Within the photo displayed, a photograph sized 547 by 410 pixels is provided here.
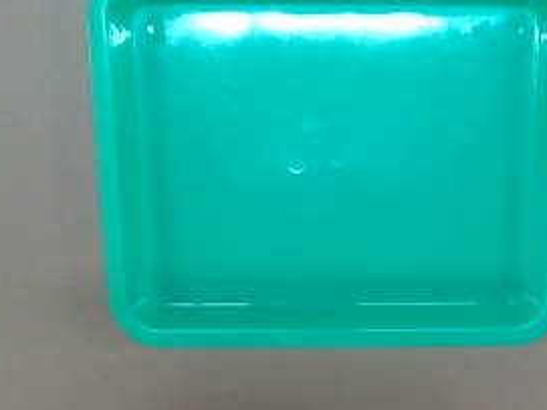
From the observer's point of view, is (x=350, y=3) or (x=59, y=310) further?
(x=59, y=310)

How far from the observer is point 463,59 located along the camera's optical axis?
0.566 metres

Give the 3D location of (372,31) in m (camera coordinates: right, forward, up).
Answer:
(0.071, 0.567, 0.121)

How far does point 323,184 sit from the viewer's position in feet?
1.912

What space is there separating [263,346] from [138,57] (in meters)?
0.222

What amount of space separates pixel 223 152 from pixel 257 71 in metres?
0.062

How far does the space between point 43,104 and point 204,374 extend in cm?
23.1

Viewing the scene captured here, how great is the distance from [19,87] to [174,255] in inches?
6.29

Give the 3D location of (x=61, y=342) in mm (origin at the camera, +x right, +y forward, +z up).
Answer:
(-163, 610, -107)

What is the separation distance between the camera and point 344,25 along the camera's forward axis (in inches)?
22.35

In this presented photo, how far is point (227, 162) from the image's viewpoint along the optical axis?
23.00 inches

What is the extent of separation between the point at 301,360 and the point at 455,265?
13.9cm

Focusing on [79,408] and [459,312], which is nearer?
[459,312]

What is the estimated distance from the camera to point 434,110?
572 mm

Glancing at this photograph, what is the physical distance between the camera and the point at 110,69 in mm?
551

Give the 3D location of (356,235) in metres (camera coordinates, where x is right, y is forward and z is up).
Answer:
(0.062, 0.586, -0.023)

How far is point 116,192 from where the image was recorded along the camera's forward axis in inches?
21.94

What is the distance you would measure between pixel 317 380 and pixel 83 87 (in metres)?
0.276

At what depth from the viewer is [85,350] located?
2.000 feet

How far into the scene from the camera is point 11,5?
57.9 cm
